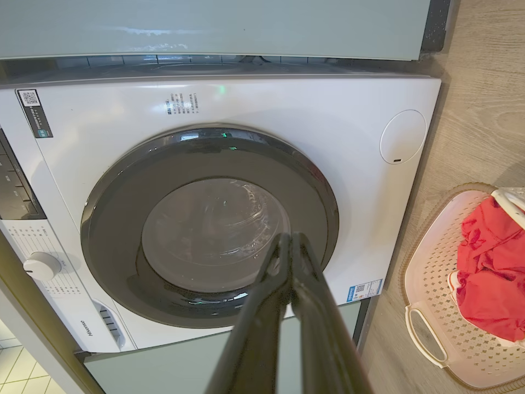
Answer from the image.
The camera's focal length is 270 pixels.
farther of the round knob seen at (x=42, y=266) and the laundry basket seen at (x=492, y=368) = round knob
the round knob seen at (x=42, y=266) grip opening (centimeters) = 5.3
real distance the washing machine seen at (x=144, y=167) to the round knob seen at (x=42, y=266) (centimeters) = 27.7
